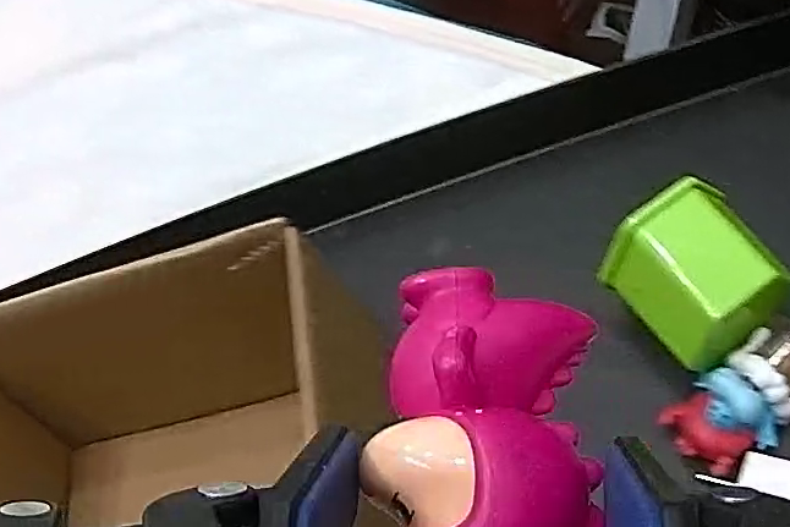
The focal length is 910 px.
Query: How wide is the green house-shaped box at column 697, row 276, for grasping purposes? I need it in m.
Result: approximately 0.055 m
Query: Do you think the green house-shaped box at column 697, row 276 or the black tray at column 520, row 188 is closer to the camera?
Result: the green house-shaped box
